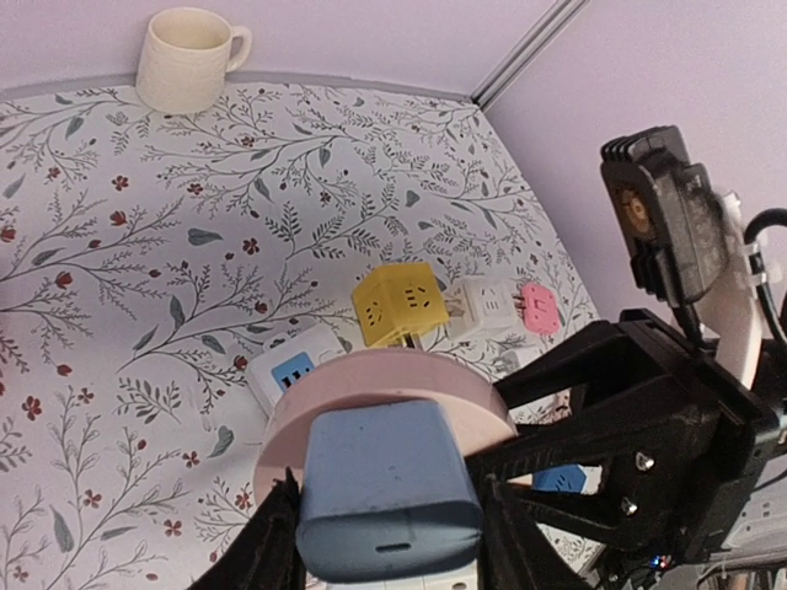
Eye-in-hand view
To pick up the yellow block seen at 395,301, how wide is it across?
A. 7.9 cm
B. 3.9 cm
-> A
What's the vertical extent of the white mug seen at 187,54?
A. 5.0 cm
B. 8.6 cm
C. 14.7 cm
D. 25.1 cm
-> B
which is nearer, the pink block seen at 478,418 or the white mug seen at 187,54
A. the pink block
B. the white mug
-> A
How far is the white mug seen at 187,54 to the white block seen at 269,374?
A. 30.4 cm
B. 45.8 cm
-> A
